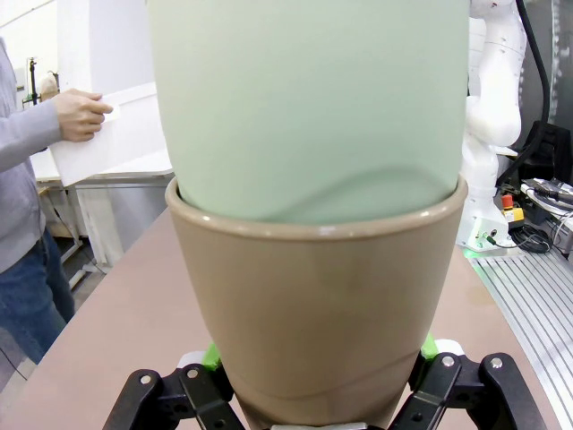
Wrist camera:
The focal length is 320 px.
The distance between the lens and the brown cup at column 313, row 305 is 7 centimetres.
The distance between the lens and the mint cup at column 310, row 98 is 5 centimetres.
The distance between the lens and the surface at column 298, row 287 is 7 centimetres.
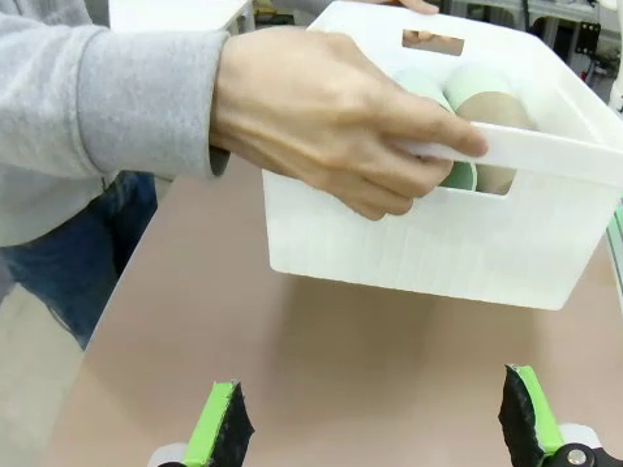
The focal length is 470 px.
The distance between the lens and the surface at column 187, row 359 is 47 centimetres.
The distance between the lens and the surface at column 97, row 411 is 43 centimetres.
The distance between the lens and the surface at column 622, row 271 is 68 centimetres.
